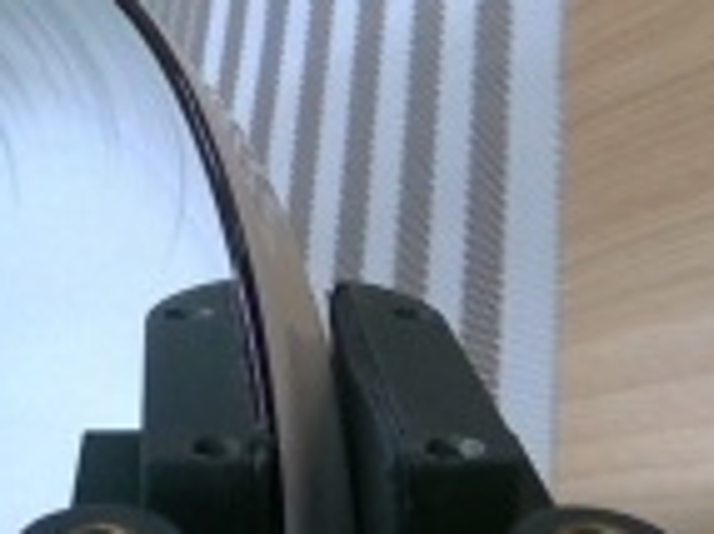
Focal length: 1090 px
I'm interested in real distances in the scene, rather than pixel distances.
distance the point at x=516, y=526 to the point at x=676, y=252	15.9 centimetres.
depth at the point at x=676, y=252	22.3 centimetres.
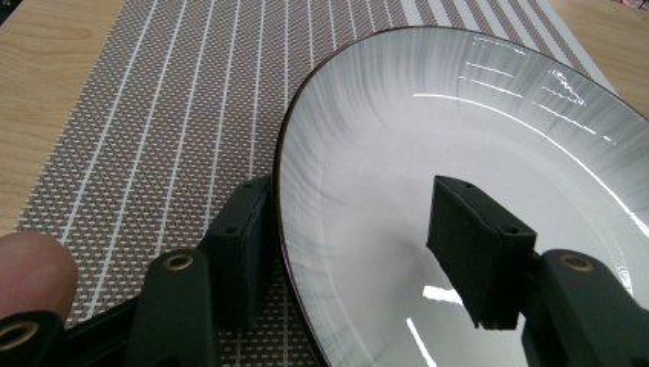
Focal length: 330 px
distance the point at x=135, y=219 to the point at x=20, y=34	9.6 centimetres.
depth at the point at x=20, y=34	12.9 centimetres.
